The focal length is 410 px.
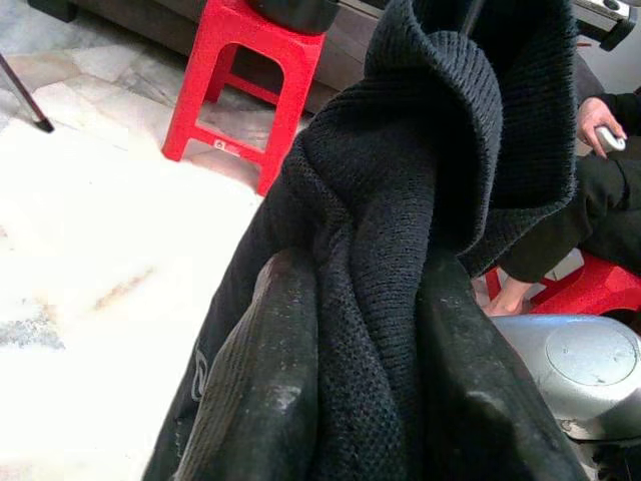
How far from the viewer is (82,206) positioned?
2.989 ft

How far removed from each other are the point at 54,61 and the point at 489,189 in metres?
1.426

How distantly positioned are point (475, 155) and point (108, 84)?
4.478ft

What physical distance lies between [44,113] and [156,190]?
1.130 ft

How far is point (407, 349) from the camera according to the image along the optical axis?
0.206 ft

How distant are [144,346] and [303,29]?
0.781m

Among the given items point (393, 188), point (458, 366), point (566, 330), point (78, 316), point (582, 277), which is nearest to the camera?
point (458, 366)

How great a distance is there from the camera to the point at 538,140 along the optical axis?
0.080m

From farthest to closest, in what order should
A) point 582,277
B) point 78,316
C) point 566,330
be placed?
point 582,277 → point 78,316 → point 566,330

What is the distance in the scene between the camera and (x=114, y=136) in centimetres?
106.7

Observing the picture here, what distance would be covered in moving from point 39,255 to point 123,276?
0.163 m

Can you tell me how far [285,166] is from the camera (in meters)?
0.100

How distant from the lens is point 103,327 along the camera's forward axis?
78.4cm

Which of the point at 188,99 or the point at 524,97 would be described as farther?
the point at 188,99

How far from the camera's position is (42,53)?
114.6 centimetres

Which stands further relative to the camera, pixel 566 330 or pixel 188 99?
pixel 188 99

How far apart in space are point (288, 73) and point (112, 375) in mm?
765

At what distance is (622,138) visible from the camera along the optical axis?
85.2 cm

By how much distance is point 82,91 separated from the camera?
3.670ft

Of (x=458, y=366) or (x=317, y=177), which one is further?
(x=317, y=177)

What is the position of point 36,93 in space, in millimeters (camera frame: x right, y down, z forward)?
(-752, -374, 1044)

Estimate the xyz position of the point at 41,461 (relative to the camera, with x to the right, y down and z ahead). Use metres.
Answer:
(-0.446, 0.352, 0.629)

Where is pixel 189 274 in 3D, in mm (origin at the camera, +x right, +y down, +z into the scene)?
(-312, 84, 929)
